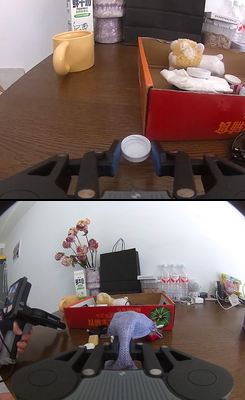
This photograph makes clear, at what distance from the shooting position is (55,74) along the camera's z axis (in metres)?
0.35

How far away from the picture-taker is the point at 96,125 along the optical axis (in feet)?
0.71

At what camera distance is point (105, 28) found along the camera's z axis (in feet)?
1.76

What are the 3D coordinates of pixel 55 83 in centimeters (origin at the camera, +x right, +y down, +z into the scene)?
(-13.2, -3.1, 31.4)

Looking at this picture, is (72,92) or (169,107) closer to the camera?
(169,107)

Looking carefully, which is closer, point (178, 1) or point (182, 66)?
point (182, 66)

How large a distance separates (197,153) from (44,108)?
228mm

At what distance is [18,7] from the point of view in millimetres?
608

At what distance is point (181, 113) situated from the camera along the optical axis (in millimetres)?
163

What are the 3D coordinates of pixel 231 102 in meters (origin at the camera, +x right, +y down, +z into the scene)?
(0.114, 0.003, 0.151)

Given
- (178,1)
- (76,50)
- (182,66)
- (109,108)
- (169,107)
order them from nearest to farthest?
1. (169,107)
2. (109,108)
3. (182,66)
4. (76,50)
5. (178,1)

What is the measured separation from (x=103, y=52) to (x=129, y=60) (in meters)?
0.10

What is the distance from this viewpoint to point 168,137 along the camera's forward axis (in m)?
0.18

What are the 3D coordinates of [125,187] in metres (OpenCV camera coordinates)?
(0.002, 0.082, 0.144)

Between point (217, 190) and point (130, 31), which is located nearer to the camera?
point (217, 190)

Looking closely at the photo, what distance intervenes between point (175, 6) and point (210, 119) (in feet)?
1.43

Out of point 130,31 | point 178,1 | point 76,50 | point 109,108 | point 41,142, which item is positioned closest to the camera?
point 41,142

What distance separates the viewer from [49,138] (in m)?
0.19

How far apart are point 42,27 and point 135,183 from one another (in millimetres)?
751

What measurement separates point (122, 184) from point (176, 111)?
8.8 centimetres

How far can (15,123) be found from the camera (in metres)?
0.21

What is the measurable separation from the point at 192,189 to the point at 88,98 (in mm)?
231

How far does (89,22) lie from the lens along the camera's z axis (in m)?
0.49
